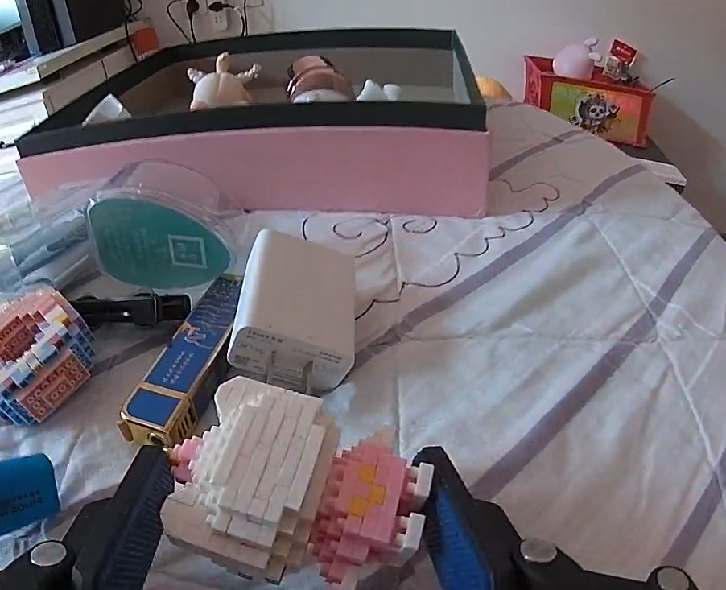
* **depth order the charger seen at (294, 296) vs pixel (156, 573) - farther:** charger seen at (294, 296)
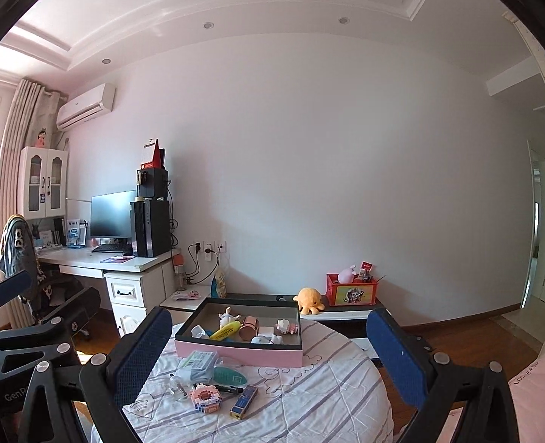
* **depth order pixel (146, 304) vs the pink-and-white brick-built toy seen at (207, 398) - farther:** pixel (146, 304)
